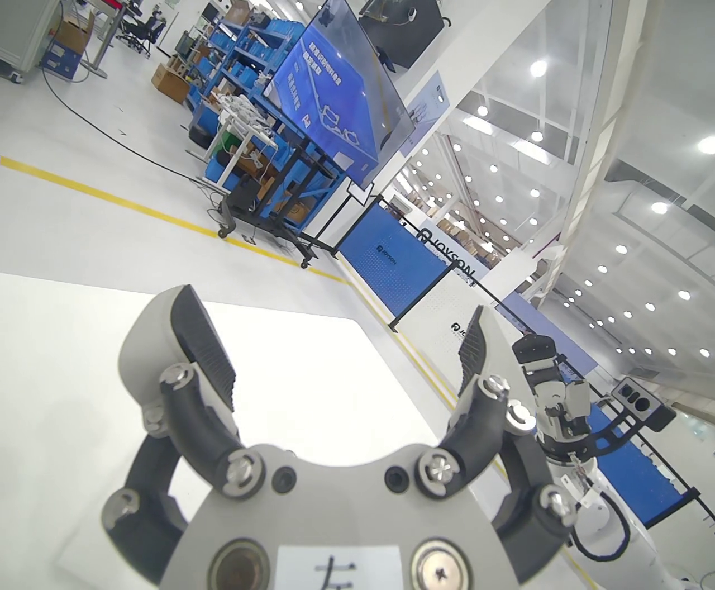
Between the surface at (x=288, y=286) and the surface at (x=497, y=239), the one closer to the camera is the surface at (x=288, y=286).
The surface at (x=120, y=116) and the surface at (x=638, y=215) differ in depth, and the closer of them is the surface at (x=120, y=116).
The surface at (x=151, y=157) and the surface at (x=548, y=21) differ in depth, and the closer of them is the surface at (x=151, y=157).
